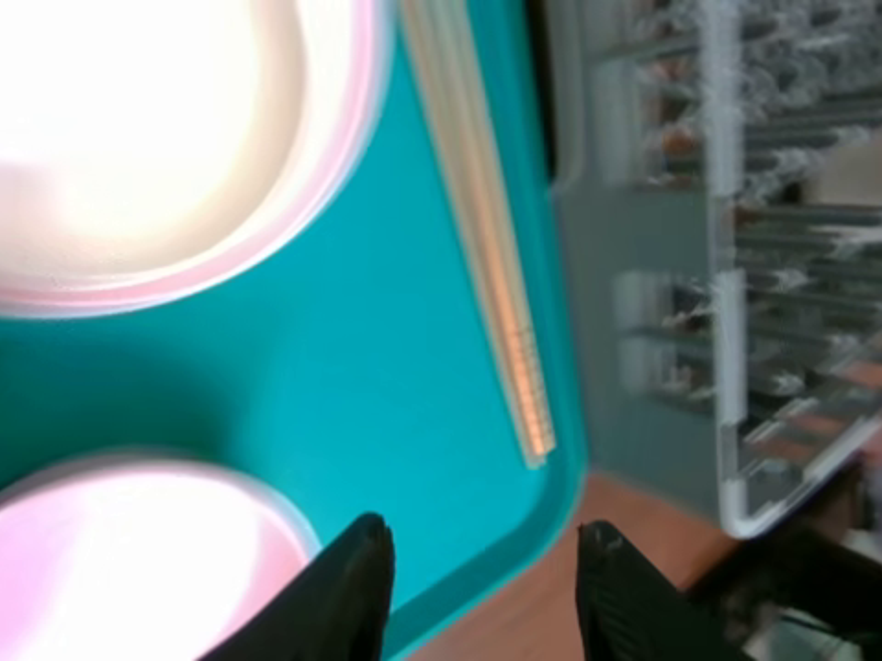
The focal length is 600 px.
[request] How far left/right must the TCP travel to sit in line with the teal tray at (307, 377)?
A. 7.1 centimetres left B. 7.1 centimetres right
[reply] A.
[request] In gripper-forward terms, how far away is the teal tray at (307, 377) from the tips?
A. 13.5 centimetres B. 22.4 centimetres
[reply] A.
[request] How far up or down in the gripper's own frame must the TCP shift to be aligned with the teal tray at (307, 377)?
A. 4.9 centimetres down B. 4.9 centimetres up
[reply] A.
